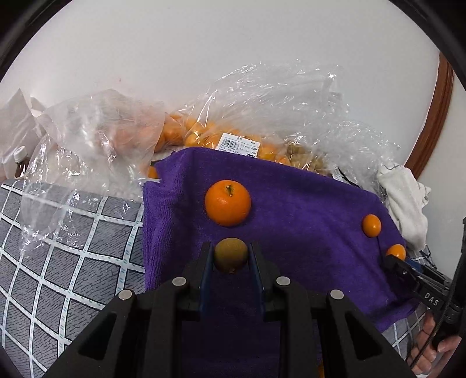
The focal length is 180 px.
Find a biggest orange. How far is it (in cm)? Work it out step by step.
Position in the image: (227, 200)
Edges: (204, 203), (250, 203)
Apparent span = 250 - 204 = 46 px
Physical span ≈ 4.1 cm
Depth = focal length · physical span / apparent span = 180 · 4.1 / 46 = 16.0 cm
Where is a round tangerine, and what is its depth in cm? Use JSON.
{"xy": [371, 222], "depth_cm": 20.2}
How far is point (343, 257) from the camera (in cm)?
17.2
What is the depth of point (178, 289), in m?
0.07
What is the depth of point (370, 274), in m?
0.16
